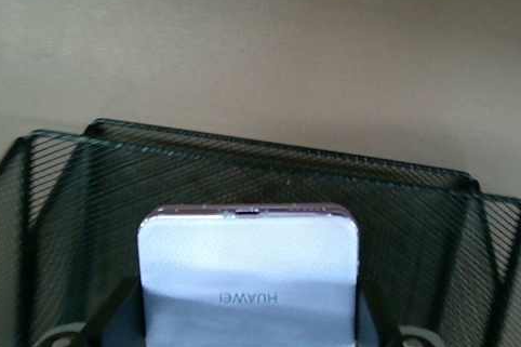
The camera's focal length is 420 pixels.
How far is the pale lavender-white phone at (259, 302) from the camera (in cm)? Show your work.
Physical size ≈ 7.4 cm
Endpoints: (144, 302), (356, 302)
Size in the image = 356 - 144 = 212 px
Depth = focal length × physical size / size in the image = 420 × 7.4 / 212 = 14.7 cm
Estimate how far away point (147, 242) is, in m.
0.143
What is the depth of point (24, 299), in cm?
20.1
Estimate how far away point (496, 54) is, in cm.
26.2
